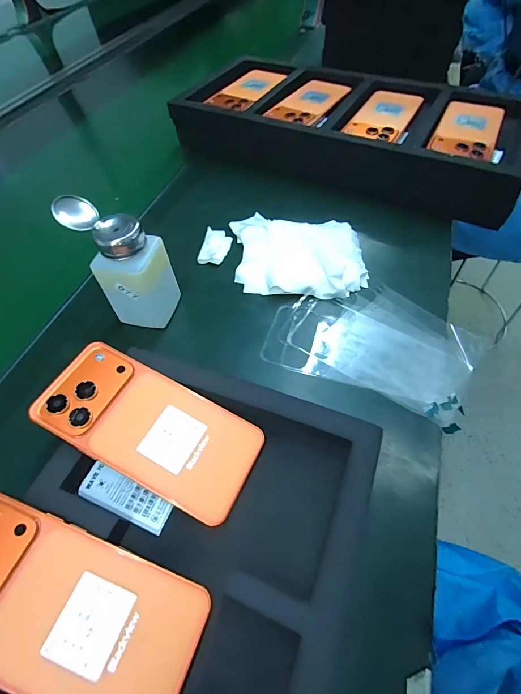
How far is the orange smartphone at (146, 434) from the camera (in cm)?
25.7
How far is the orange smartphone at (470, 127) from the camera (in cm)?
46.6
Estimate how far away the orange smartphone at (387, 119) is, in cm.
49.5
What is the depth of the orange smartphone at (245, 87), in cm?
55.7
